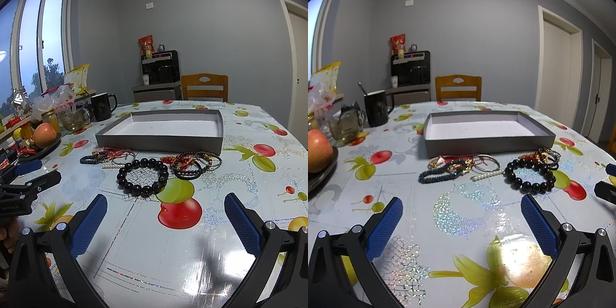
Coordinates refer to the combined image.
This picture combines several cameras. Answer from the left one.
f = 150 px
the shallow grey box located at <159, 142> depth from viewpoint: 282 mm
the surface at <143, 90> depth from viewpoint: 1251 mm
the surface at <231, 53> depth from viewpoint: 1024 mm
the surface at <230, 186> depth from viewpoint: 182 mm
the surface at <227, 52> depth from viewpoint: 1031 mm
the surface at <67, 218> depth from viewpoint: 172 mm
